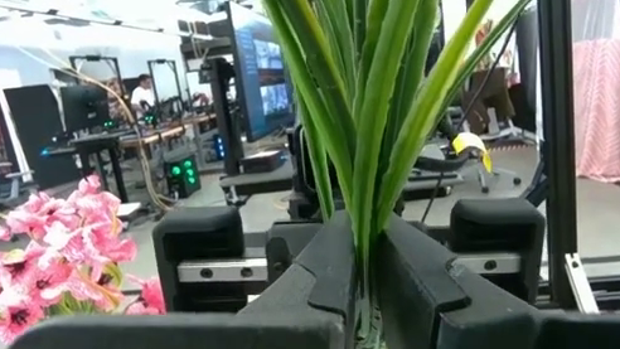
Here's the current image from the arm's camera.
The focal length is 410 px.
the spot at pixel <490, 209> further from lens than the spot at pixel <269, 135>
no
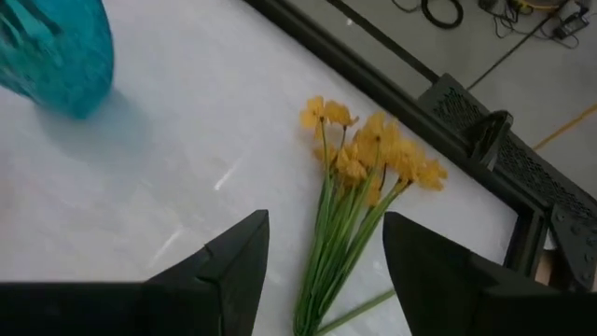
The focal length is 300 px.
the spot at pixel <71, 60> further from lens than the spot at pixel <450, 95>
no
